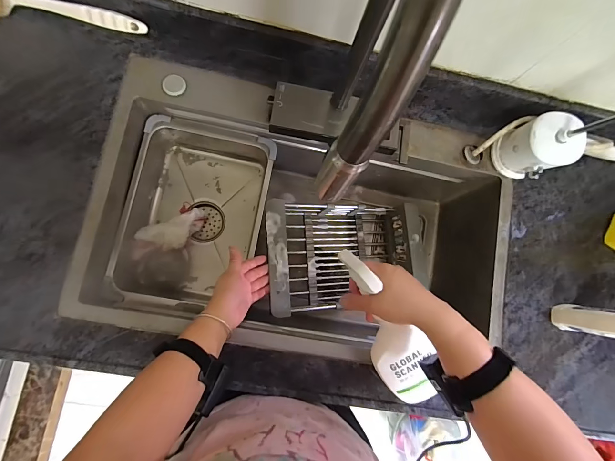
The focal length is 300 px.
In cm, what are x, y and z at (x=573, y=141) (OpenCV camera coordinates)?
(43.5, -14.5, 49.2)

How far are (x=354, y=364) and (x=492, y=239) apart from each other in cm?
35.5

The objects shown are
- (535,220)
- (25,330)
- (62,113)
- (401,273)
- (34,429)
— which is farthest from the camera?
(34,429)

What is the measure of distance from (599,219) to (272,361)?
2.252 feet

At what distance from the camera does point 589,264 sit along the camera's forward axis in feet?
1.91

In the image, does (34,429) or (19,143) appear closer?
(19,143)

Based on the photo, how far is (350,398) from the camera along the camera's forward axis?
498 mm

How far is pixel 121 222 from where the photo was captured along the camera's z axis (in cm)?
54.8

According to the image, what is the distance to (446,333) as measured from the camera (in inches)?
13.09

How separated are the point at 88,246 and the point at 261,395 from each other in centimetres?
37.2

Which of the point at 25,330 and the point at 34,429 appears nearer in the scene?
the point at 25,330

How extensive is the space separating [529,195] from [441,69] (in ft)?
0.98

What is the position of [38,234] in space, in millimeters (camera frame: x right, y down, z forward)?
(-428, 6, 479)

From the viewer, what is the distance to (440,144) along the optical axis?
588 millimetres

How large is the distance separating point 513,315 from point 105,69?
2.790 feet

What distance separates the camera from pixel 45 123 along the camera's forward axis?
50.5cm

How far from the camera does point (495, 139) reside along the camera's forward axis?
0.56 metres

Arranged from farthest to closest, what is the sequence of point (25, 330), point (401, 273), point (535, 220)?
point (535, 220) → point (25, 330) → point (401, 273)

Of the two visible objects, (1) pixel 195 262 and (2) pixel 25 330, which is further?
(1) pixel 195 262

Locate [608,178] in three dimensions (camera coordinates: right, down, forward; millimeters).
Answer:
(604, -105, 606)

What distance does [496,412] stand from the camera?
299 millimetres

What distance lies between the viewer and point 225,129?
593mm

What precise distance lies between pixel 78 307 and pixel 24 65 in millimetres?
415
